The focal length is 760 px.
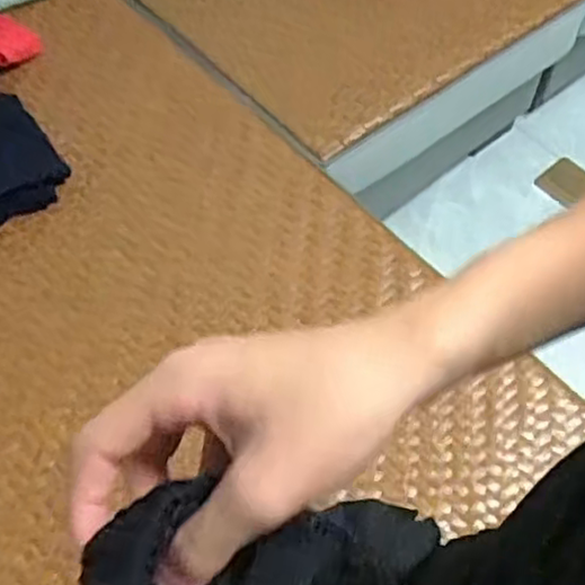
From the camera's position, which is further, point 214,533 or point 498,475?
point 498,475

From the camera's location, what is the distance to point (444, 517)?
2.845 ft

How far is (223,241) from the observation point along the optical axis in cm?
107.1

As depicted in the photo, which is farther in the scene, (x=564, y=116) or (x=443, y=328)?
(x=564, y=116)

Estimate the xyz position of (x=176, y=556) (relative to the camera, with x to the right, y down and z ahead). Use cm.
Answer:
(-3.6, 8.6, 26.0)

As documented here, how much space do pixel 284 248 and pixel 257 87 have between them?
0.999ft

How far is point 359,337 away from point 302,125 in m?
0.946

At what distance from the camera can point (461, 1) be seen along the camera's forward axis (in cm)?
131.4

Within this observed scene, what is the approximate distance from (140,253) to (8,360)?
207 mm

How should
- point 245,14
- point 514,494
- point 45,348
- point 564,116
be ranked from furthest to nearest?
point 564,116
point 245,14
point 45,348
point 514,494

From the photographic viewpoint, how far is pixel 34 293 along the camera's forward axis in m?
1.034

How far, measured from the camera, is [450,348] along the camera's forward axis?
0.257 metres

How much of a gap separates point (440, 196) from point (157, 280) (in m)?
0.753

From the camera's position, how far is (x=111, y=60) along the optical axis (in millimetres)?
1253

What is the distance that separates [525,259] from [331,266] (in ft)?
2.471

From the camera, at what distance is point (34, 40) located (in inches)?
49.34

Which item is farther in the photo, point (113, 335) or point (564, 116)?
point (564, 116)

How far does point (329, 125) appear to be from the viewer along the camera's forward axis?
1173 millimetres

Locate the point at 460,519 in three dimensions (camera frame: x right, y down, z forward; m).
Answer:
(0.197, 0.264, 0.866)

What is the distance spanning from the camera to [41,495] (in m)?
0.909

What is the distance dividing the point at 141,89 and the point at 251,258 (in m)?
0.353

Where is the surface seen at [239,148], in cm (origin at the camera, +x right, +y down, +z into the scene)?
(-7.2, -21.4, 115.0)

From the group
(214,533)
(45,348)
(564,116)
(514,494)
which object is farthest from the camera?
(564,116)
